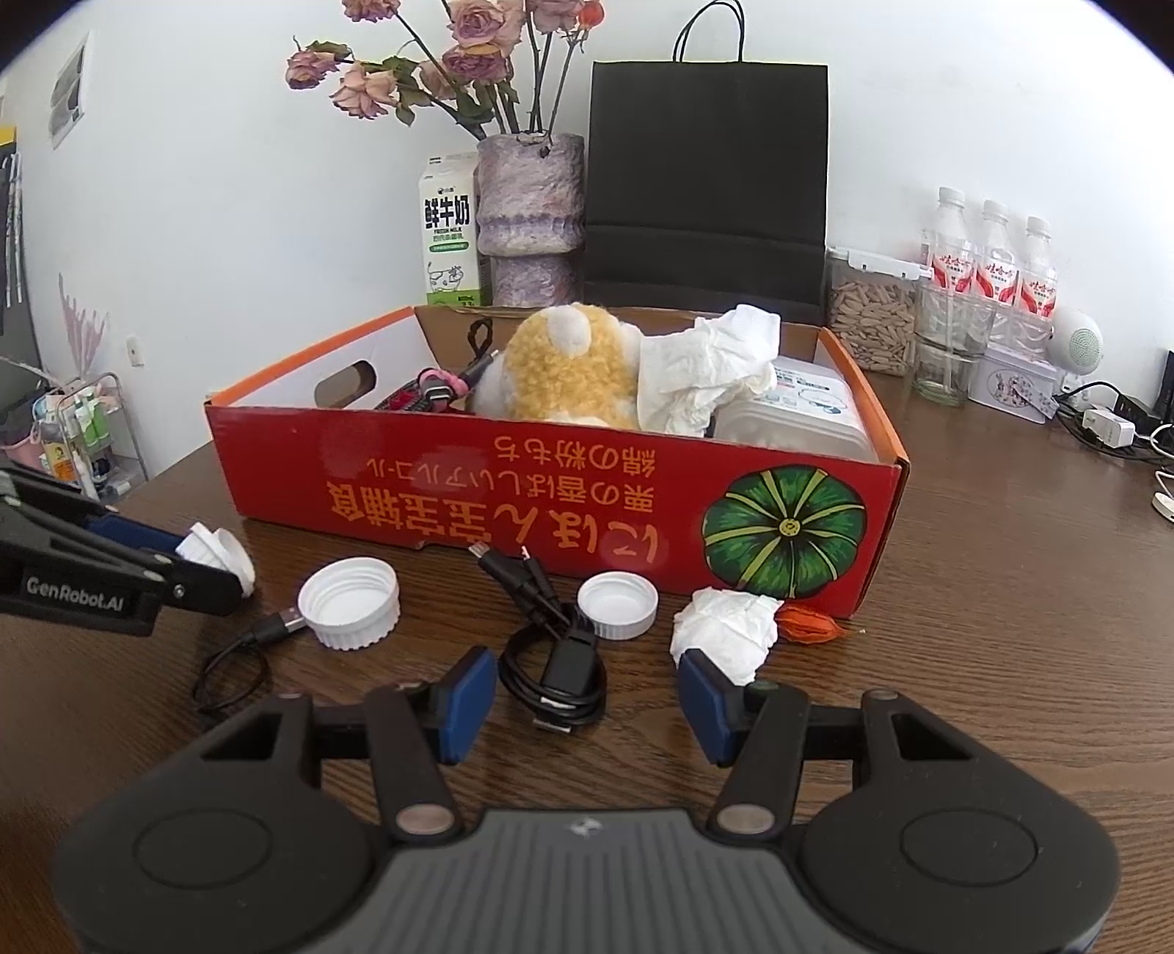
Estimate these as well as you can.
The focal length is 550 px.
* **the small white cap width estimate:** 30 mm
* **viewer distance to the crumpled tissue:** 175 mm
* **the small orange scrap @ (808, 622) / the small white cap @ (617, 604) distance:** 73 mm
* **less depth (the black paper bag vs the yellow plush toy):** the yellow plush toy
